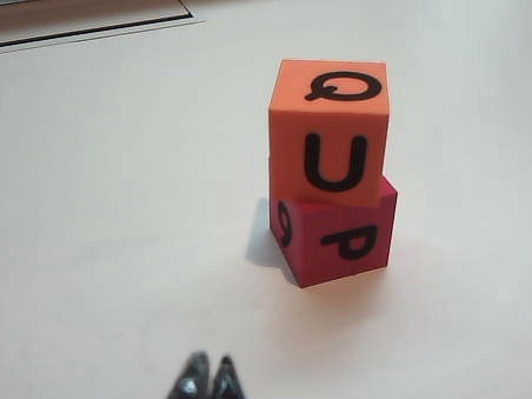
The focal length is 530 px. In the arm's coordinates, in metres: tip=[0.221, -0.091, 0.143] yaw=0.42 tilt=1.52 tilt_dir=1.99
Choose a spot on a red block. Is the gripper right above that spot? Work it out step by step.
Red block: pixel (336, 231)
Going straight down, the gripper lands: below the picture
Gap right in the picture ≈ 0.039 m
Gap up in the picture ≈ 0.146 m
Picture right, in the arm's axes = (cos(yaw), sin(yaw)) = (cos(0.42), sin(0.42)) = (0.913, 0.408)
Picture up, in the arm's axes = (-sin(yaw), cos(yaw)) = (-0.408, 0.913)
Move = gap right × picture right + gap up × picture up = 0.039 × (0.913, 0.408) + 0.146 × (-0.408, 0.913) = (-0.024, 0.149) m
Target = tip + move = (0.221, -0.091) + (-0.024, 0.149) = (0.197, 0.058) m
Length of the move = √((-0.024)² + 0.149²) = 0.151 m
Lined up (within 0.02 m)? 0.151 ≥ 0.02, so no
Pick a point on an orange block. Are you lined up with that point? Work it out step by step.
Orange block: pixel (328, 132)
Going straight down, the gripper lands: below the picture
Gap right in the picture ≈ 0.035 m
Gap up in the picture ≈ 0.144 m
Picture right, in the arm's axes = (cos(yaw), sin(yaw)) = (cos(0.42), sin(0.42)) = (0.913, 0.408)
Picture up, in the arm's axes = (-sin(yaw), cos(yaw)) = (-0.408, 0.913)
Move = gap right × picture right + gap up × picture up = 0.035 × (0.913, 0.408) + 0.144 × (-0.408, 0.913) = (-0.027, 0.146) m
Target = tip + move = (0.221, -0.091) + (-0.027, 0.146) = (0.194, 0.055) m
Length of the move = √((-0.027)² + 0.146²) = 0.148 m
Lined up (within 0.02 m)? 0.148 ≥ 0.02, so no
